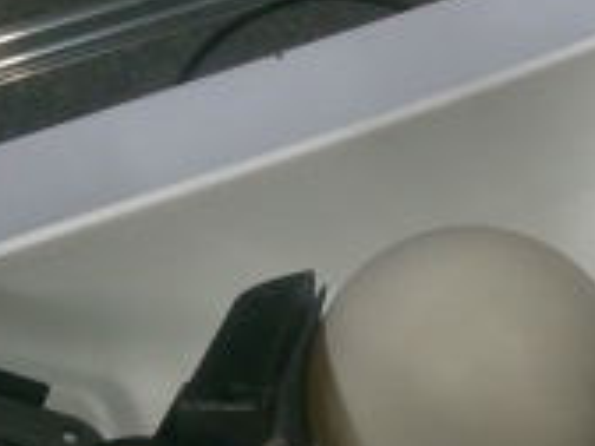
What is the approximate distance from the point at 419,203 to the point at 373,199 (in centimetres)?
2.0

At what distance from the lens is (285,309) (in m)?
0.095

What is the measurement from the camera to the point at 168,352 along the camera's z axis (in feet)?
0.796

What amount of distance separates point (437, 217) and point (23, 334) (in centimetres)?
12.1

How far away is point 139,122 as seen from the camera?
296mm

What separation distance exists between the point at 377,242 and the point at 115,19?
1.056m

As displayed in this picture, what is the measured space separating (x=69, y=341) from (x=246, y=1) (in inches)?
42.54

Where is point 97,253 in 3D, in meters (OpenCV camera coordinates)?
(-0.044, 0.007, 0.179)

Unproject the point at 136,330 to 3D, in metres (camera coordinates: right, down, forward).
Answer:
(-0.045, 0.031, 0.222)

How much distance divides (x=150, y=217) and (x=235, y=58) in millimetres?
1064

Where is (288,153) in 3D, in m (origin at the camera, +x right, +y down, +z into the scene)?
(-0.001, -0.015, 0.173)

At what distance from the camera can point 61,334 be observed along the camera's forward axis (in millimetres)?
207

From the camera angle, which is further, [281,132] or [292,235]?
[281,132]

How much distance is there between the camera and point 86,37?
121.1 cm

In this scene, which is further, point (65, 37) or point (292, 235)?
point (65, 37)

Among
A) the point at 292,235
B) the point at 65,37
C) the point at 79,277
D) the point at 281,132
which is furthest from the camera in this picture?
the point at 65,37

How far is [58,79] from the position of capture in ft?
3.934

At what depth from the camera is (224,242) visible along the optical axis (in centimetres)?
19.7

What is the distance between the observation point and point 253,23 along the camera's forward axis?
123.7 cm

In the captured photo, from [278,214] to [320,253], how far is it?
1.37 inches

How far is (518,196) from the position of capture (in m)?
0.248

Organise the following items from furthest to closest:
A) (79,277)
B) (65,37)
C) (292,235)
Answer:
(65,37), (292,235), (79,277)
